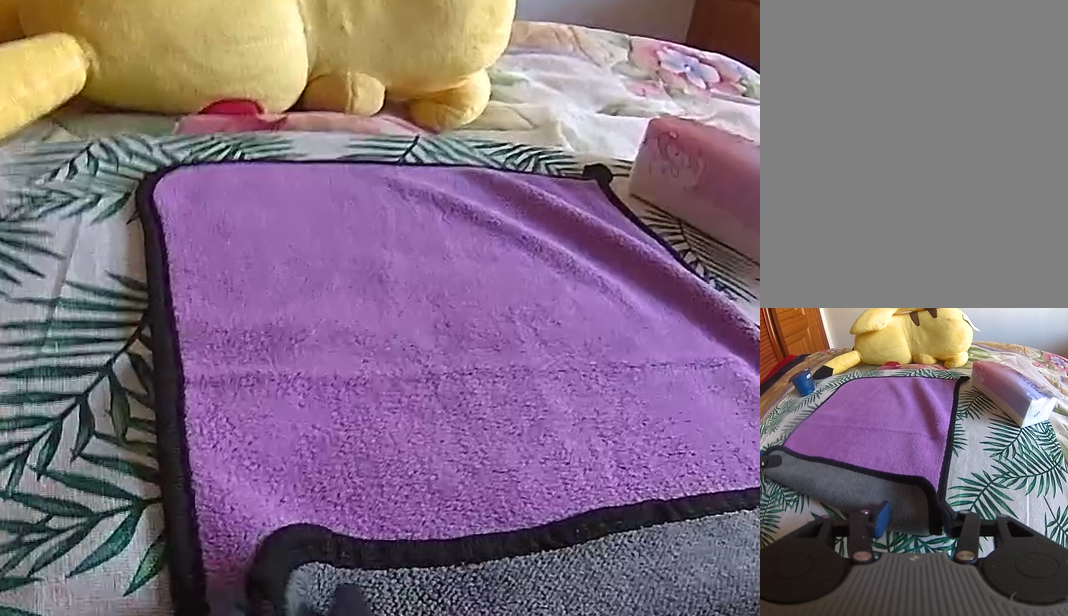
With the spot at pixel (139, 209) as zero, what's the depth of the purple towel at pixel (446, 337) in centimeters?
-5.2 centimetres
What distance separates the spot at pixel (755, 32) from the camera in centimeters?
154.4 centimetres
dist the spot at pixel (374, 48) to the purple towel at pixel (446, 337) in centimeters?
33.5 centimetres
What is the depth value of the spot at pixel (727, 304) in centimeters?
33.3 centimetres
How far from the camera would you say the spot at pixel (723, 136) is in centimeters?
43.3 centimetres
